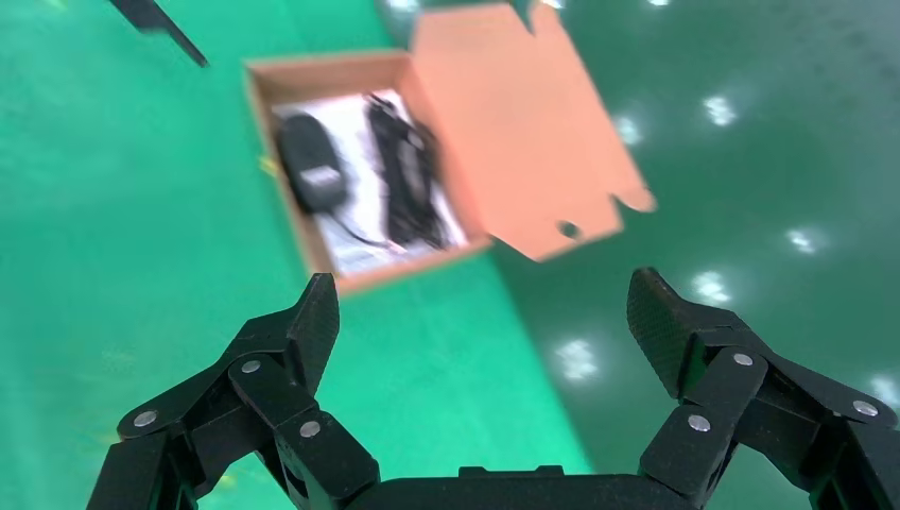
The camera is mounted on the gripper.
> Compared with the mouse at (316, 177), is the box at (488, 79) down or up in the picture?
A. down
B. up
B
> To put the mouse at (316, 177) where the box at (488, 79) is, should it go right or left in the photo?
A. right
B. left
A
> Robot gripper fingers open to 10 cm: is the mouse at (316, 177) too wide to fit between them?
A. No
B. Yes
A
